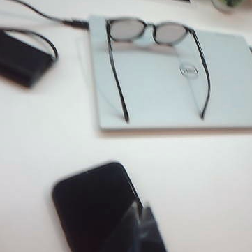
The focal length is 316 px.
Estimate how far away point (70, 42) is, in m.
0.462
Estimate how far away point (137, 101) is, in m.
0.426
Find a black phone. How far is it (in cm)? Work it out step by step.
Pixel: (100, 210)
Endpoints: (61, 225), (137, 196)
Apparent span = √((137 − 61)² + (225 − 196)²) = 81 px
True span ≈ 8.0 cm
Distance = focal length × true span ÷ apparent span = 316 × 8.0 ÷ 81 = 31.2 cm
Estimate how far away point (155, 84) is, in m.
0.456
